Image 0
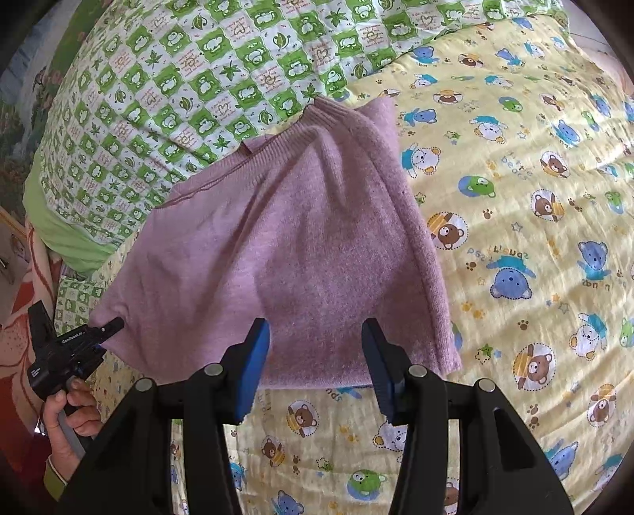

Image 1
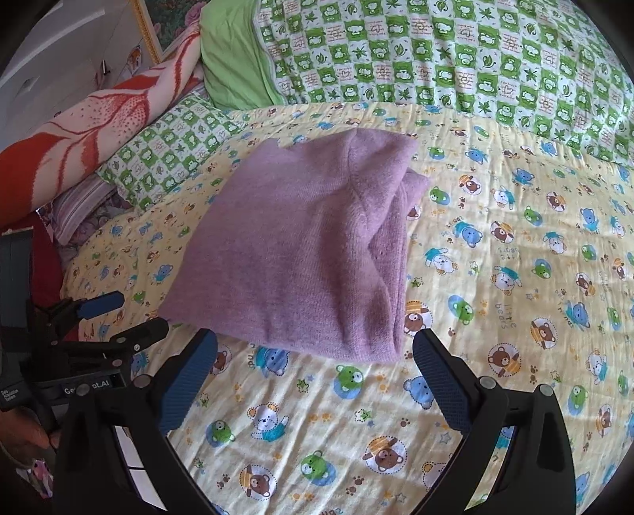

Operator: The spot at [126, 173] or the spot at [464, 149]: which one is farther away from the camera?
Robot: The spot at [126, 173]
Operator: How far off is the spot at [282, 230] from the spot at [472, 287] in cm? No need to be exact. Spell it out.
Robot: Eighteen centimetres
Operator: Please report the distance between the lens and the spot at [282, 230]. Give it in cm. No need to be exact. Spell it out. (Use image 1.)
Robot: Nineteen centimetres
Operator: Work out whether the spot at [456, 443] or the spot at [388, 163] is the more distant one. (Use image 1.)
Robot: The spot at [388, 163]
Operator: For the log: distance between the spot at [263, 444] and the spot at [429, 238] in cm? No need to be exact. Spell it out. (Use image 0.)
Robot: Twenty centimetres
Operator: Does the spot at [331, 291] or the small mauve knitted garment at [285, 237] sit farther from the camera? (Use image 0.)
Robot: The small mauve knitted garment at [285, 237]
